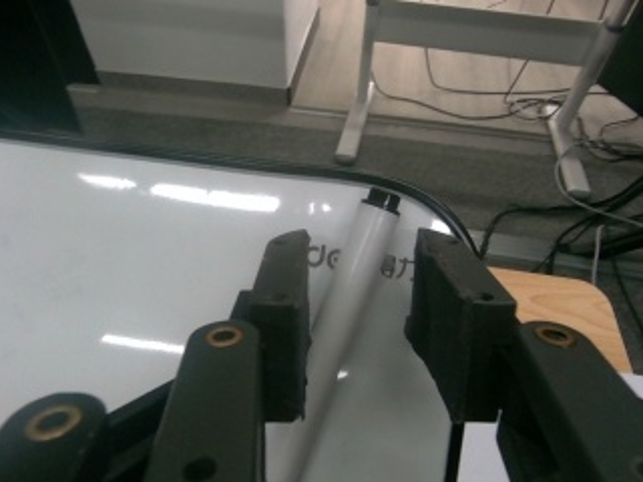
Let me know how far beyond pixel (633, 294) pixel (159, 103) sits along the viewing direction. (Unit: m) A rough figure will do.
Roughly 0.4 meters

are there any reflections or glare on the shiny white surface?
yes, several bright streaks of glare

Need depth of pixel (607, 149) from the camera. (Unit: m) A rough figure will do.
Roughly 1.5 meters

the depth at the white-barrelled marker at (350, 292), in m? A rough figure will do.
Roughly 0.1 meters

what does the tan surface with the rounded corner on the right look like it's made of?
it looks like wood or a wood-effect laminate.

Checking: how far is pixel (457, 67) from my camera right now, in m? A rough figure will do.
Roughly 1.8 meters

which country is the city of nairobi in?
nairobi is in kenya.

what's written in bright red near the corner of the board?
the lettering there is dark grey, not red

